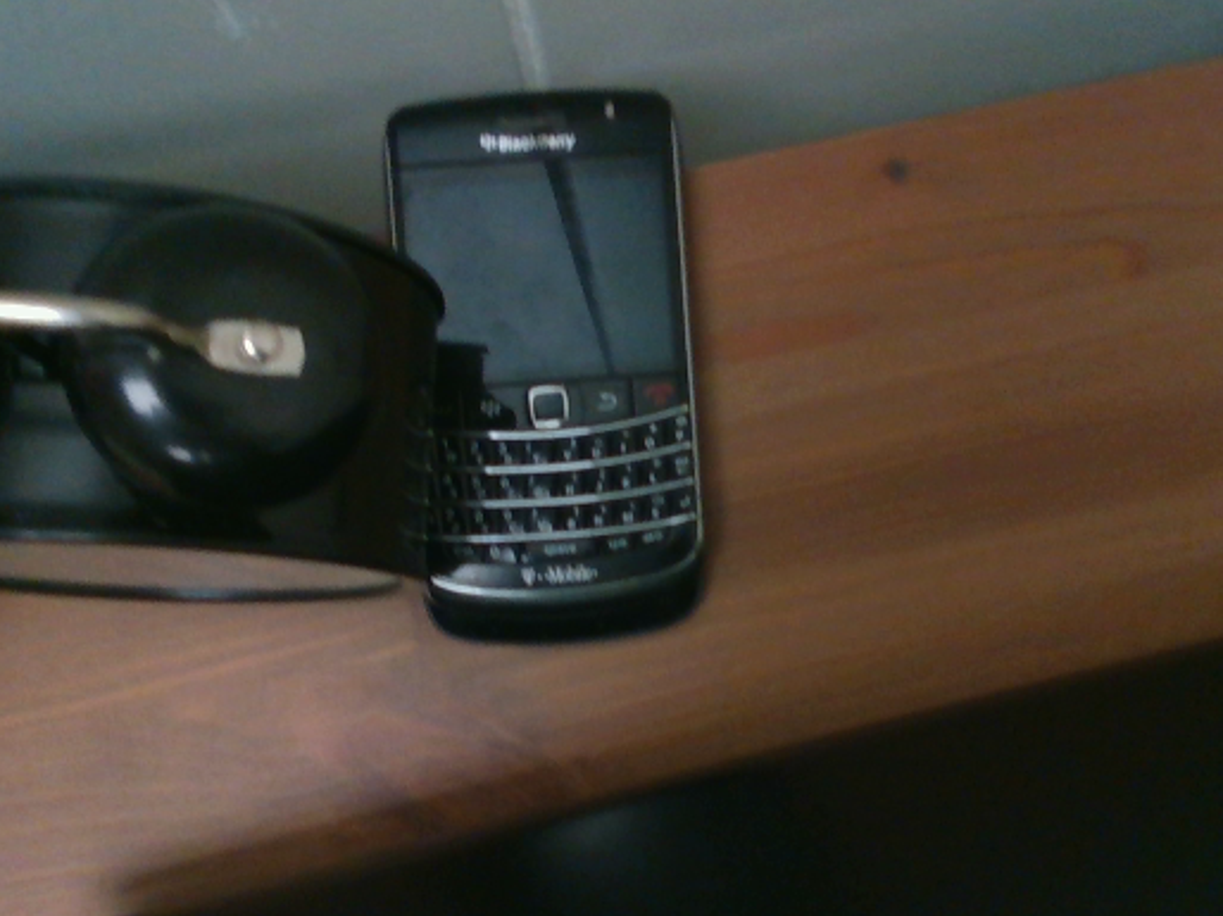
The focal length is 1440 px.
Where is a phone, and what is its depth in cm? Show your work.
Position in the image: (534, 201)
Endpoints: (528, 93), (563, 634)
Span in pixels = √((563 − 528)² + (634 − 93)²) = 542 px
Actual span ≈ 10.9 cm
Distance = focal length × actual span / span in pixels = 1440 × 10.9 / 542 = 29.0 cm
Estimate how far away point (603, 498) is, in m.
0.290
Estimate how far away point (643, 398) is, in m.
0.289
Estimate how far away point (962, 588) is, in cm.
30.4
